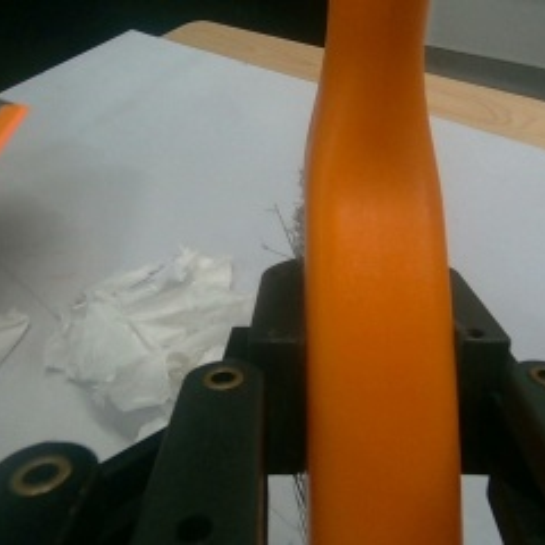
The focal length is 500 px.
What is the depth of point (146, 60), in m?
0.53
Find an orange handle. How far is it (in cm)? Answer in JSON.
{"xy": [382, 380], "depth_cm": 7.3}
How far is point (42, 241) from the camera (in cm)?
33.8
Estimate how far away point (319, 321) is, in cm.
7.8
